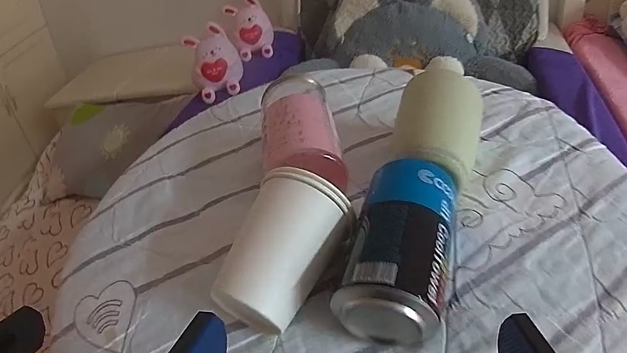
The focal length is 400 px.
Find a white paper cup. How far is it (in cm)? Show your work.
Location: (299, 218)
Opposite edges: (242, 225), (321, 274)
Apparent size = sqrt((321 - 242)**2 + (274 - 225)**2) = 93 px
Physical size ~ 5.8 cm
Distance = focal length * physical size / apparent size = 400 * 5.8 / 93 = 24.9 cm
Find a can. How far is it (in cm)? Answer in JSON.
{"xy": [392, 297], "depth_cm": 20.3}
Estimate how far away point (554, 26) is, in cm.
101.5
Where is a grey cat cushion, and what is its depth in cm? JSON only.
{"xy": [377, 24], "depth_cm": 88.2}
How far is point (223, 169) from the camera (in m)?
0.372
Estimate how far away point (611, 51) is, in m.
0.882
